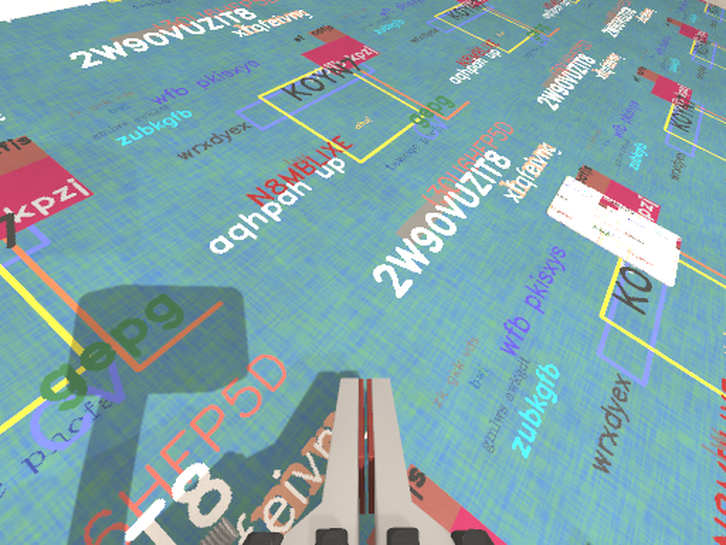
Q1. What's nearer the camera in this picture, point x=582, y=114 or the card at x=617, y=230? Use a full sentence.
A1. When point x=582, y=114 and the card at x=617, y=230 are compared by distance to the camera, the closer is the card at x=617, y=230.

Q2. Point x=428, y=40 and point x=332, y=195: which one is nearer to the camera? Use a full sentence.
A2. Between point x=428, y=40 and point x=332, y=195, the one closer to the camera is point x=332, y=195.

Q3. What's the camera depth reading for point x=445, y=256? Use a full sentence.
A3. The depth at point x=445, y=256 is 7.7 inches.

Q4. is the camera less than 7 inches away from point x=410, y=197
Reply YES or NO.
A4. NO

Q5. Where along the depth axis is point x=546, y=94, counting from the camera? Use a full sentence.
A5. The z-distance from the camera to point x=546, y=94 is 12.9 inches.

Q6. In this picture, how far from the camera is point x=77, y=283? Use a full sentence.
A6. In this image, the depth of point x=77, y=283 is roughly 6.0 inches.

